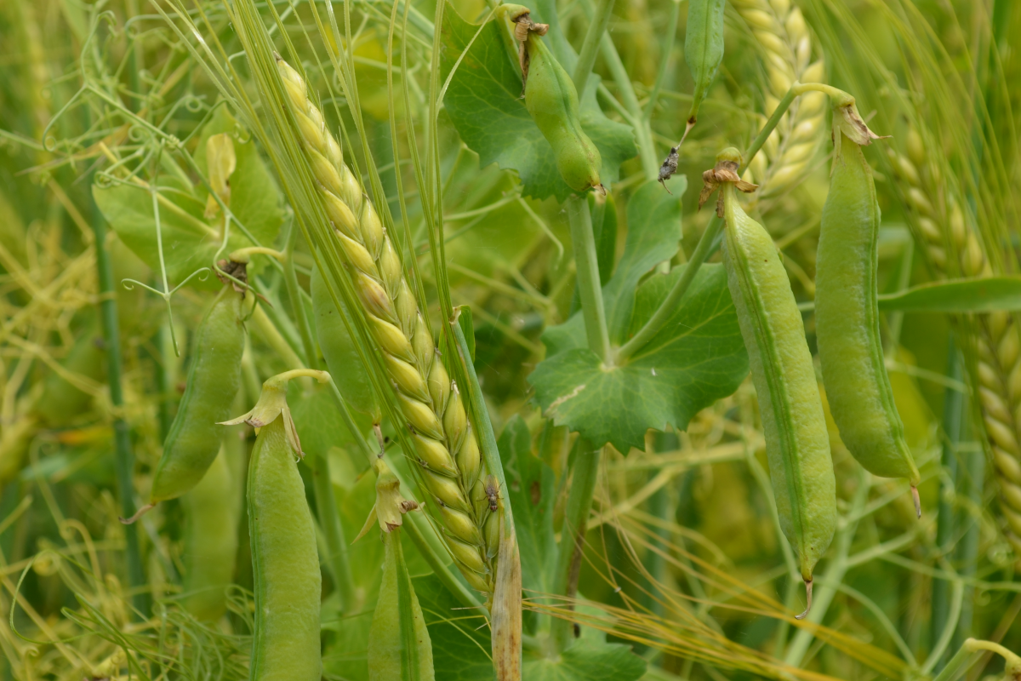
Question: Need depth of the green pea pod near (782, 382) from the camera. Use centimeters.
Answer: around 14.5cm

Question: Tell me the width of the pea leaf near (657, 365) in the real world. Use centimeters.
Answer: around 3.1cm

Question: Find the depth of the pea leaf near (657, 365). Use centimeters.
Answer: around 18.4cm

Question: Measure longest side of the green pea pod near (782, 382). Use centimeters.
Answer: around 6.7cm

